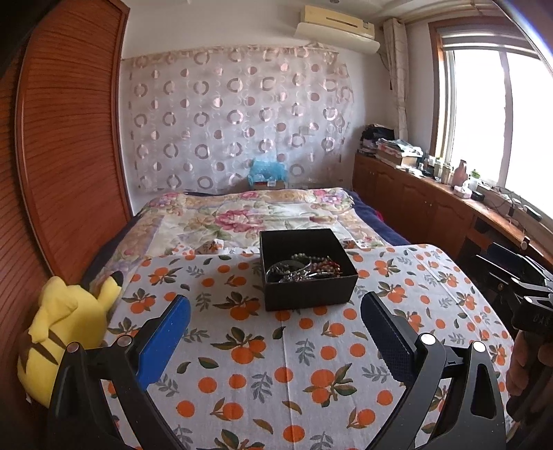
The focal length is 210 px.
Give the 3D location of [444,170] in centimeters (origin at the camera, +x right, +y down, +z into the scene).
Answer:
(135.9, -52.6, 125.8)

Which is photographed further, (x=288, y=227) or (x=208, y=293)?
(x=288, y=227)

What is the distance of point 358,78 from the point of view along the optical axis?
5.512 feet

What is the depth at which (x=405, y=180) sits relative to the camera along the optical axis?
146.0 centimetres

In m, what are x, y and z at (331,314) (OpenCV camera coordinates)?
(0.079, 0.112, 0.281)

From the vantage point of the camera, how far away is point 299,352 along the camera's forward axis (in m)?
0.231

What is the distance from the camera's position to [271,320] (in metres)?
0.273

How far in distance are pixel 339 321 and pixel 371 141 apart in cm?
214.2

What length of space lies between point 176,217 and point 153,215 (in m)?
0.142

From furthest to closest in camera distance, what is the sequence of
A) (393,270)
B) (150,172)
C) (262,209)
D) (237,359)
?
(150,172) → (262,209) → (393,270) → (237,359)

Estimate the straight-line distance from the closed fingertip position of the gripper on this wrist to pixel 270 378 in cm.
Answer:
14.3

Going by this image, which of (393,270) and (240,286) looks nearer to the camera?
(240,286)

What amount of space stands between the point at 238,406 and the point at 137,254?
2.518ft

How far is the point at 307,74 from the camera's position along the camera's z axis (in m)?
1.615

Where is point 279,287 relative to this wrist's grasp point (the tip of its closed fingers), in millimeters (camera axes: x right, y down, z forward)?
(5, 30, 129)

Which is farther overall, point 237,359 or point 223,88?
point 223,88

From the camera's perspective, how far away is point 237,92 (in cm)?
162.5

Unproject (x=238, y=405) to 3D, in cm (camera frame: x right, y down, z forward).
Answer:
(-3.9, 17.8, 16.9)

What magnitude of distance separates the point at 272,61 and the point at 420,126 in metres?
1.549

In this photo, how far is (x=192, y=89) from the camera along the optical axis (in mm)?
1513

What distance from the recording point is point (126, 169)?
5.623 ft

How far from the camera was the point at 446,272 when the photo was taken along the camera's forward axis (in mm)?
345

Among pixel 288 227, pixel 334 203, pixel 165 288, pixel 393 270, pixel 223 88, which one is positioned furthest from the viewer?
pixel 223 88

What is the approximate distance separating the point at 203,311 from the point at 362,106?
7.902 ft

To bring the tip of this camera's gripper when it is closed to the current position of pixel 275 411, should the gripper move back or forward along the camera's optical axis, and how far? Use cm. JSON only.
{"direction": "forward", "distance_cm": 3.5}

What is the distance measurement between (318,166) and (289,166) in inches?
12.17

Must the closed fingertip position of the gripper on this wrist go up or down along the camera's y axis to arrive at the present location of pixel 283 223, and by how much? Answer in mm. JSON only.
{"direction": "up", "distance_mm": 100}
